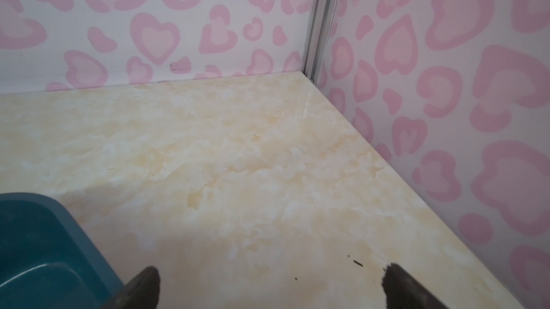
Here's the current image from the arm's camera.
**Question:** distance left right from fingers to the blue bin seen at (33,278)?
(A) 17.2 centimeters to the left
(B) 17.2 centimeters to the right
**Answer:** (A) 17.2 centimeters to the left

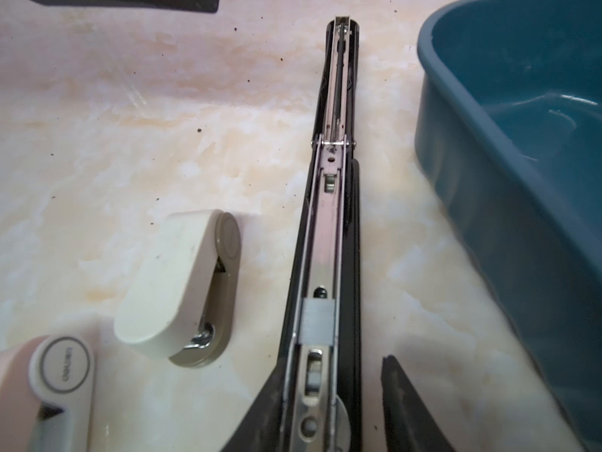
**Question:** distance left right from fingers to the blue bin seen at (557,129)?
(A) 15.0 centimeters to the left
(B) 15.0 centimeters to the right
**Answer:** (B) 15.0 centimeters to the right

